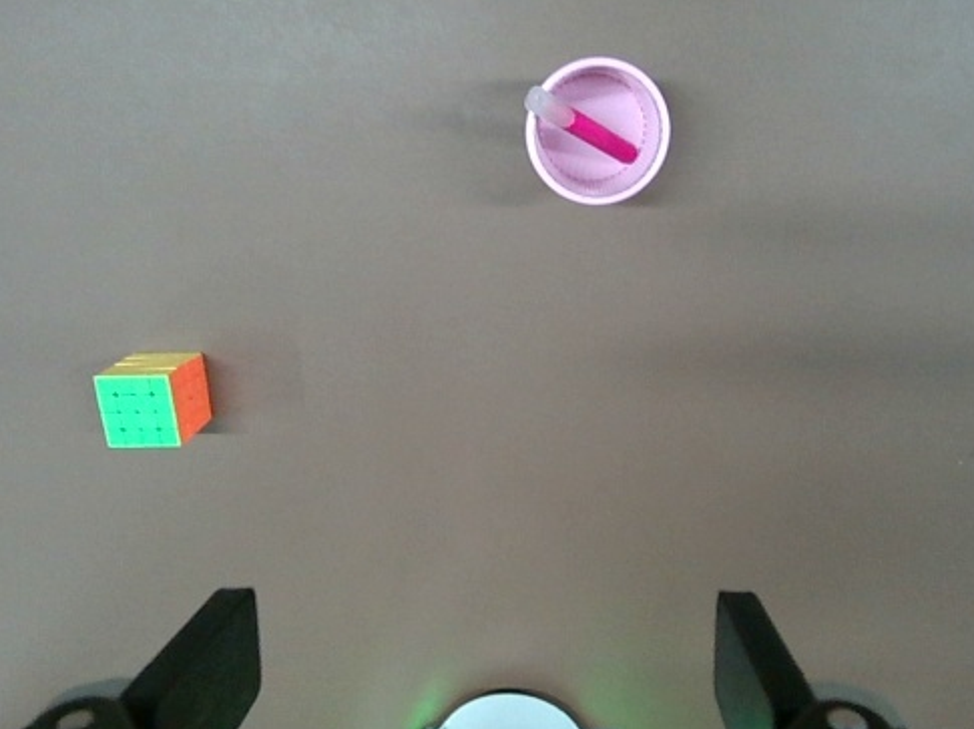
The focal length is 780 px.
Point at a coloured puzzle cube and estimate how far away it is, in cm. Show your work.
Position in the image: (153, 396)
Edge pixels: (152, 354), (152, 446)
Span in pixels = 446 - 354 = 92 px
Real span: about 7.4 cm
Depth = focal length * real span / span in pixels = 780 * 7.4 / 92 = 62.7 cm
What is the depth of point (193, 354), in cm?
63.3
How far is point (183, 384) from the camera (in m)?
0.607
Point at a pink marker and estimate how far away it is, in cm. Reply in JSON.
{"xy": [541, 103], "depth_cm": 48.2}
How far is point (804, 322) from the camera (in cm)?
60.9
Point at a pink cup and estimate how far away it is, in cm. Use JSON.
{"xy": [607, 89], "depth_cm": 54.8}
